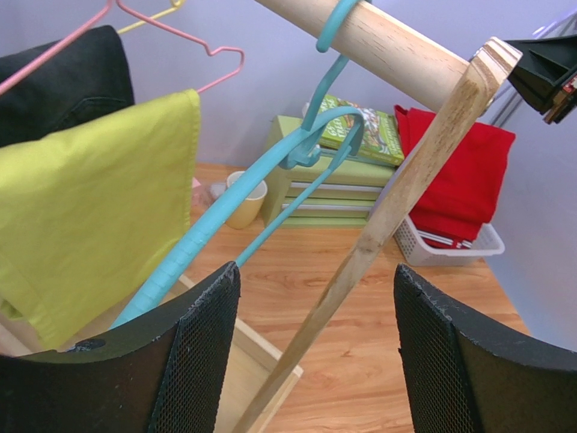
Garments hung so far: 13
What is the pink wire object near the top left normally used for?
It is a hanger, normally used for hanging up clothes.
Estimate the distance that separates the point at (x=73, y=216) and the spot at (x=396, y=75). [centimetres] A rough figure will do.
The point at (x=73, y=216) and the spot at (x=396, y=75) are 33 cm apart.
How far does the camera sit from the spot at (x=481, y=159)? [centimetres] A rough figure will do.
The spot at (x=481, y=159) is at a depth of 82 cm.
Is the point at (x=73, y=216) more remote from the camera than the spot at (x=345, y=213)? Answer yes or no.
No.
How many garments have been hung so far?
So far, 13 garments have been hung.
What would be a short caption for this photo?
Hangers and folded cloth around a wooden rack
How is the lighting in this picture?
Fairly bright and even
